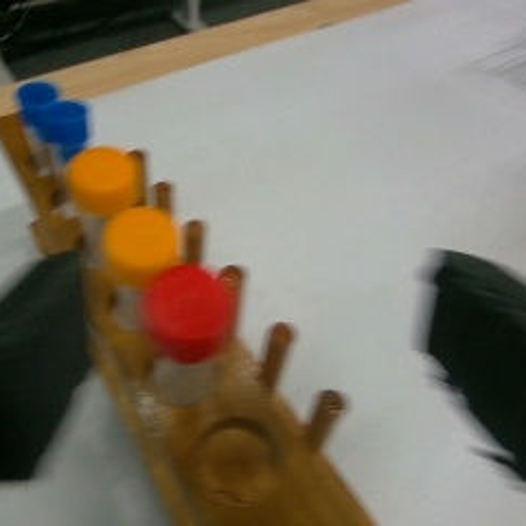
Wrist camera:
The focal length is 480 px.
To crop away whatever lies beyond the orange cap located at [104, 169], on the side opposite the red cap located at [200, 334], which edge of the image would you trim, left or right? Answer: left
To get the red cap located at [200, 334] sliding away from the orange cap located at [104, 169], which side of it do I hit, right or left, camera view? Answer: left
